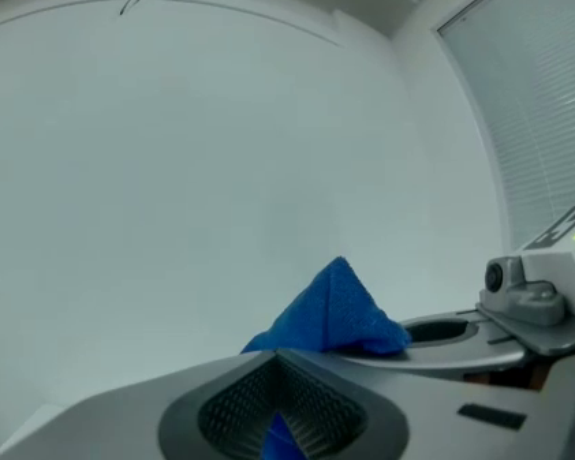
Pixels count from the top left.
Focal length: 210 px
From the viewpoint of this photo, the spot at (176, 180) is 0.418 metres away.
The camera is separated from the spot at (226, 255) by 0.431 metres.
Between the spot at (189, 354) and the spot at (216, 172), the distance is 0.406 metres.
From where the picture was taken, the spot at (413, 294) is about 0.638 metres away.
The distance of the spot at (176, 180) from the spot at (226, 255) is about 0.201 metres.
In terms of distance to the camera, between the spot at (443, 239) and the spot at (189, 354) the larger belongs to the spot at (443, 239).
